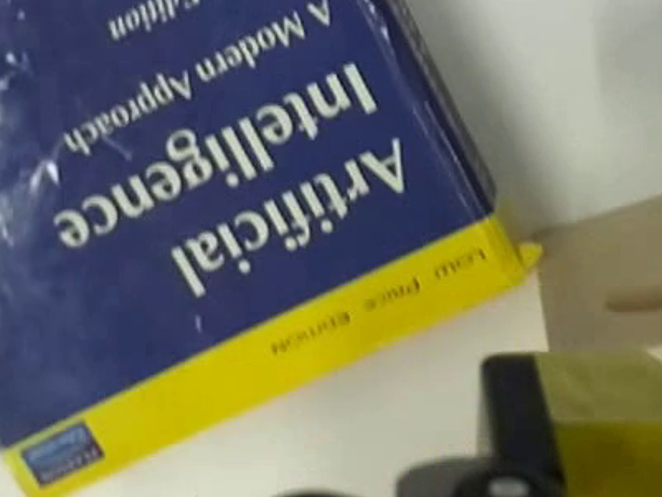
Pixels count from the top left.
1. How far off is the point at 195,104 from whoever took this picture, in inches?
15.0 in.
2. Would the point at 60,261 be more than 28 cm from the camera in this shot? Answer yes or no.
Yes.
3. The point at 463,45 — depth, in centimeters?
41.5 cm.
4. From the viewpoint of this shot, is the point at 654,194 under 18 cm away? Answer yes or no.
No.
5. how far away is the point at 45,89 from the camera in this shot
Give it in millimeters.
385 mm.
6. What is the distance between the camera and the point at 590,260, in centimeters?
37.1 cm.
